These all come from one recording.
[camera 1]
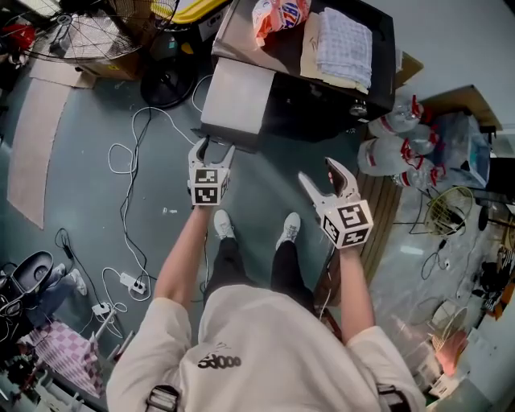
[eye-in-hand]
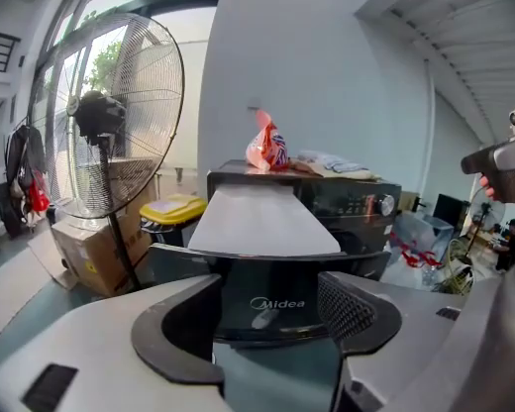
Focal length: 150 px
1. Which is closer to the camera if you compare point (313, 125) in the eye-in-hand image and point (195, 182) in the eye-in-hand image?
point (313, 125) in the eye-in-hand image
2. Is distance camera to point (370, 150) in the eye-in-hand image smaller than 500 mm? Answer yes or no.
No.
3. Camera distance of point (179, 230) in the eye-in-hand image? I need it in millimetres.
763
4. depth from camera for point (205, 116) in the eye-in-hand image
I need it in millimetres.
887
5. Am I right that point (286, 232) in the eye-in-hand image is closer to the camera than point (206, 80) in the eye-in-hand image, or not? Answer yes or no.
Yes.
